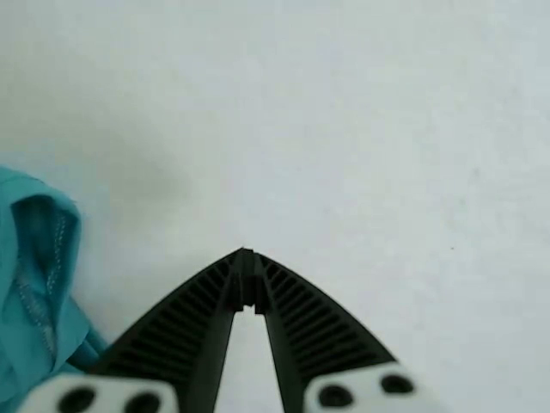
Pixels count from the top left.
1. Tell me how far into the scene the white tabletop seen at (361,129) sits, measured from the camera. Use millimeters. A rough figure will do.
~152 millimeters.
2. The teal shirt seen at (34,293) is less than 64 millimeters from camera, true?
No.
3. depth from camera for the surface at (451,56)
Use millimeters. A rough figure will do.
~142 millimeters.
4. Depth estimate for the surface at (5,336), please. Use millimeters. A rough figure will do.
~141 millimeters.
